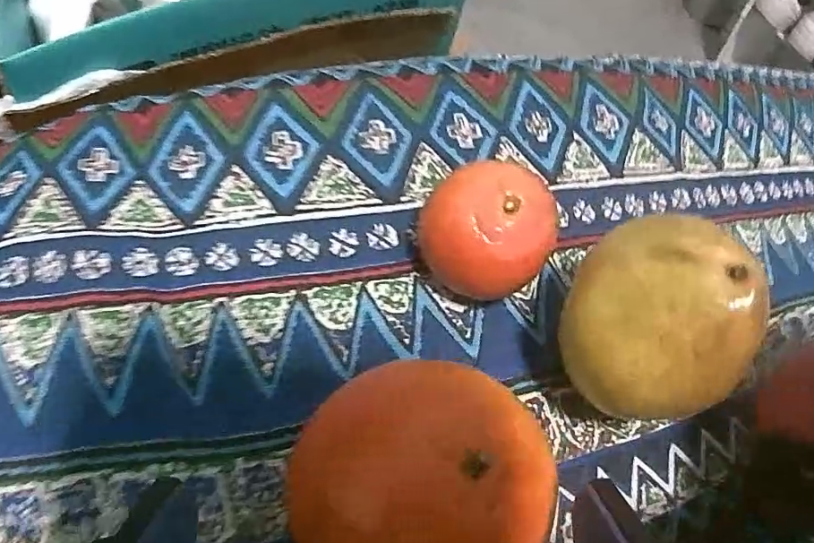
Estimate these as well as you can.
Verify: width of the small orange at (489, 241) > 0.9 inches?
[A] Yes
[B] No
A
how far between the small orange at (489, 241) and the teal box at (225, 17)
[A] 14.6 inches
[B] 10.1 inches
B
Estimate the true distance between the large orange at (424, 492) and the yellow-green pear at (664, 317).
[A] 22.0 inches
[B] 11.3 inches
[C] 3.0 inches
[D] 5.8 inches
C
How far into the scene is the teal box, counting from the camera?
[A] 7.5 inches
[B] 11.7 inches
B
